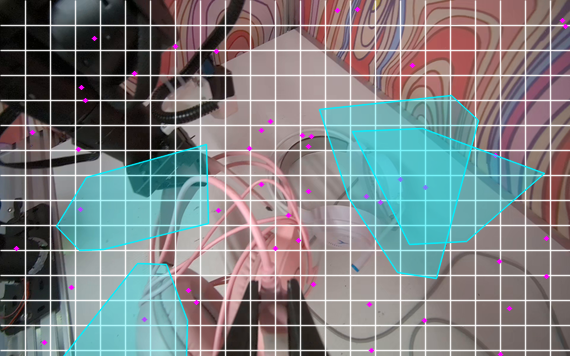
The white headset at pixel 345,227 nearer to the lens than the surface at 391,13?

yes

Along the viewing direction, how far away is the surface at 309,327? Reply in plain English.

Roughly 0.065 m.

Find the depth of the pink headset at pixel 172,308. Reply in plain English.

The pink headset at pixel 172,308 sits about 0.154 m away.

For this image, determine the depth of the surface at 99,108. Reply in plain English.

Roughly 0.157 m from the viewpoint.

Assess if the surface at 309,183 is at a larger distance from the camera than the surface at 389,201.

yes

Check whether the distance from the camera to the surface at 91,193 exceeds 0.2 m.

yes

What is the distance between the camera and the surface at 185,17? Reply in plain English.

0.496 m from the camera.

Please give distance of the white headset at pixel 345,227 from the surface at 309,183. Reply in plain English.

Close to 0.142 m.

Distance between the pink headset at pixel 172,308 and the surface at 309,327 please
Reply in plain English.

Just about 0.135 m.

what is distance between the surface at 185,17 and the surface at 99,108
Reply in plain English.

Best guess: 0.474 m.

